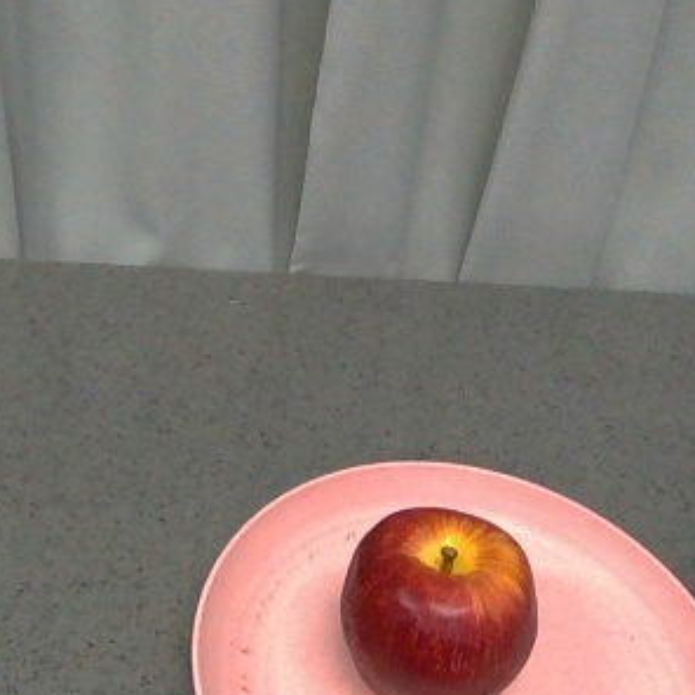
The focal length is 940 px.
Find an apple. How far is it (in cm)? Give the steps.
Location: (440, 585)
Opposite edges: (341, 613), (536, 613)
Apparent size = 536 - 341 = 195 px
Physical size ≈ 7.5 cm
Distance from the camera = focal length · physical size / apparent size = 940 · 7.5 / 195 = 36.2 cm
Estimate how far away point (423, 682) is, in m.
0.354
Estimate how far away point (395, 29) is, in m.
0.593
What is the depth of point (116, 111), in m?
0.648
